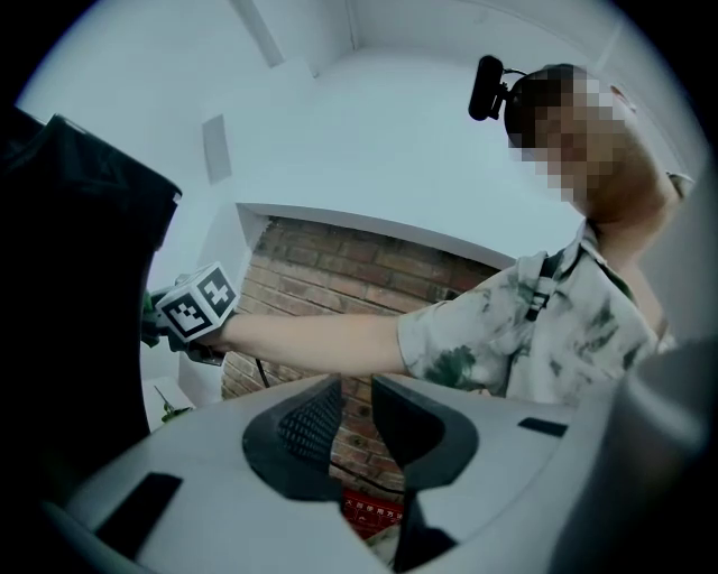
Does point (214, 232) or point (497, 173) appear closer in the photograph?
point (497, 173)

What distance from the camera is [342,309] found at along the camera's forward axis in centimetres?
51.3

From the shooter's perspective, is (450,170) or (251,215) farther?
(251,215)

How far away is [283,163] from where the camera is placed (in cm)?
41.8

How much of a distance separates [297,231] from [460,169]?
54.8 centimetres

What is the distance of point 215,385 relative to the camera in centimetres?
52.0

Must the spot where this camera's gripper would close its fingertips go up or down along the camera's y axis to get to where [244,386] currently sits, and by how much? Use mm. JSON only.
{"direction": "down", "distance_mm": 329}

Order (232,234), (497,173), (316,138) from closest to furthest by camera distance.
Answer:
(497,173) < (316,138) < (232,234)

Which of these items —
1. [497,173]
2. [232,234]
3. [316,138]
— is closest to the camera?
[497,173]

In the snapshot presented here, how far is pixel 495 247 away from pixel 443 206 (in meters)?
0.150

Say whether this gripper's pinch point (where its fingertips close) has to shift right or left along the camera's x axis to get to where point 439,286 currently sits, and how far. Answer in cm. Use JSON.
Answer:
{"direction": "right", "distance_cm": 22.7}

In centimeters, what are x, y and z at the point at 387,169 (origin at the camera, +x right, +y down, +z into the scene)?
(7.0, -29.8, 37.3)

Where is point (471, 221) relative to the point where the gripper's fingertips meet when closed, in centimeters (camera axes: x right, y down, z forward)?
(24.7, -20.6, 22.1)

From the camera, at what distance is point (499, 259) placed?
34.6 centimetres

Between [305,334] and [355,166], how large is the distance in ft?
1.384

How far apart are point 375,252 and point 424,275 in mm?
165

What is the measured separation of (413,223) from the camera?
1.169ft

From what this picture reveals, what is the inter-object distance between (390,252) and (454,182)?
0.264m

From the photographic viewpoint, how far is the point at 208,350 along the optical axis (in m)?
0.214

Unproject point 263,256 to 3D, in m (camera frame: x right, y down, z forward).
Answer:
(-0.373, -0.123, 0.597)

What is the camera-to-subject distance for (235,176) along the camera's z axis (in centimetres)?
44.3

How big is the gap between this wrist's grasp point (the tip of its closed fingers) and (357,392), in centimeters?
44.6

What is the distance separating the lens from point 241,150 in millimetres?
406

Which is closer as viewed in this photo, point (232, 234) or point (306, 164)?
point (306, 164)

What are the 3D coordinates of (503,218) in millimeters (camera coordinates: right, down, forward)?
(344, -168, 317)

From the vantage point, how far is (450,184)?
0.345 meters

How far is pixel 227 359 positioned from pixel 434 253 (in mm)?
866
